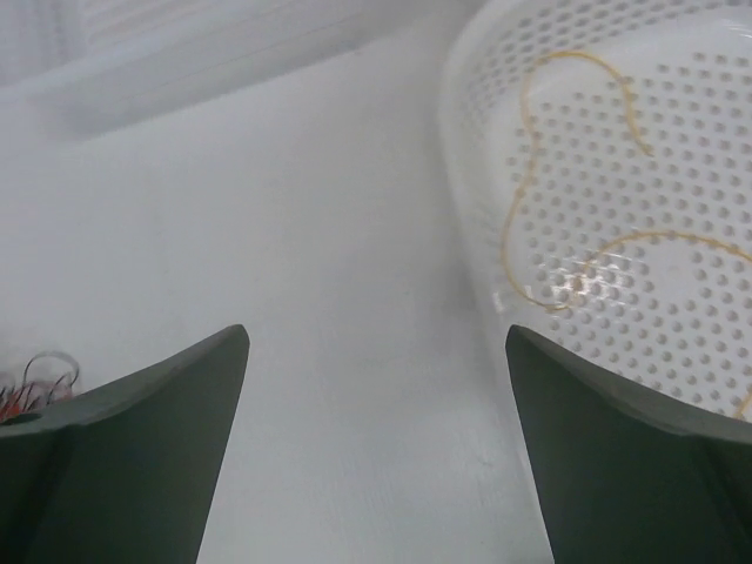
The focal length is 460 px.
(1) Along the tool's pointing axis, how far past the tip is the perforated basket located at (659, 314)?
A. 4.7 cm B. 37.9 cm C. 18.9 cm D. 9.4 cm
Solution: D
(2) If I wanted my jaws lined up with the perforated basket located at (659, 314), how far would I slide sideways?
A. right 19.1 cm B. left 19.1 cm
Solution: A
